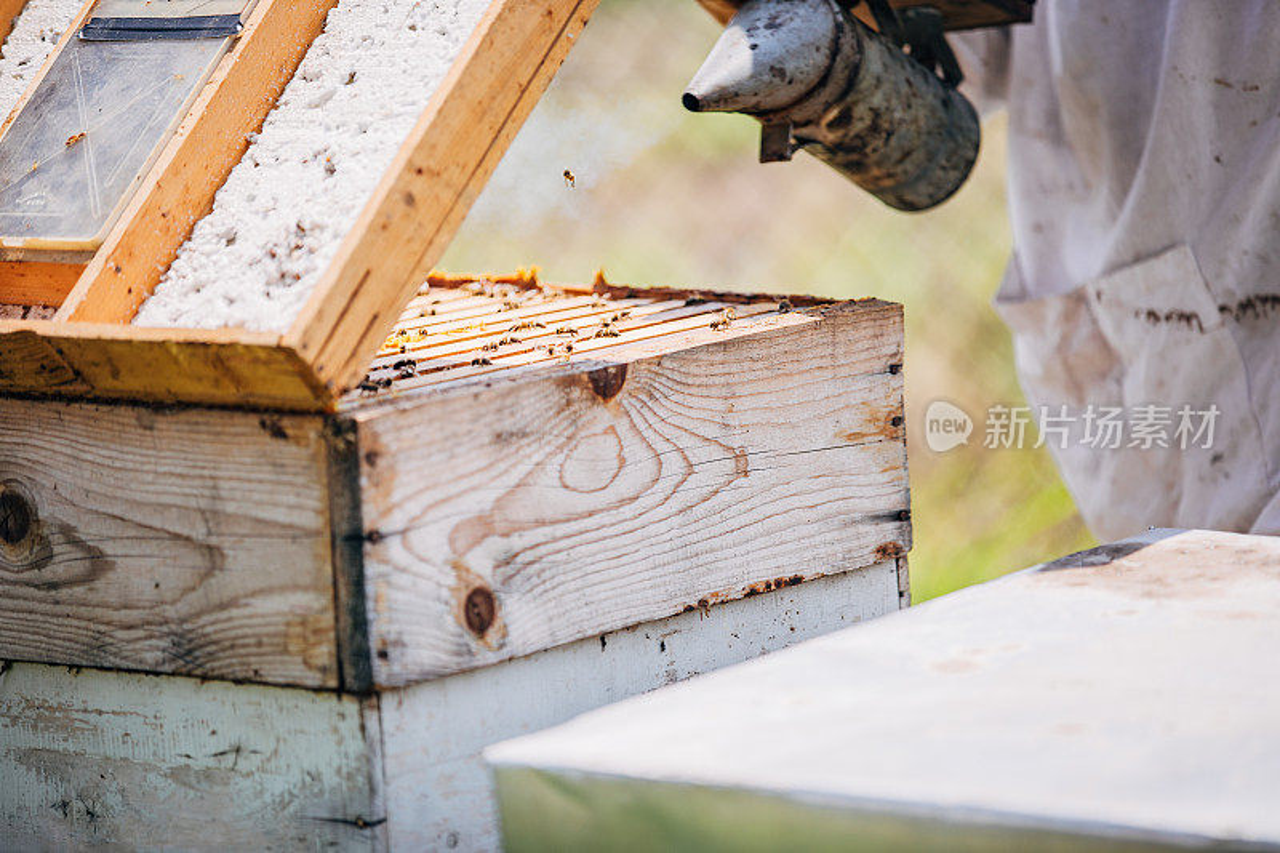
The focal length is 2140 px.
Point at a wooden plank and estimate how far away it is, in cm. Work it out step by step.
Position in the image: (631, 485)
Edges: (367, 562), (900, 408)
Apparent span = √((900 - 367)² + (562 - 408)²) = 555 px
True span ≈ 38.0 cm
Distance from the camera = focal length · true span / apparent span = 2140 · 38.0 / 555 = 146.5 cm
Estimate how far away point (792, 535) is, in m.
1.558
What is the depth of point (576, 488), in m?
1.445
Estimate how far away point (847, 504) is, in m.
1.589
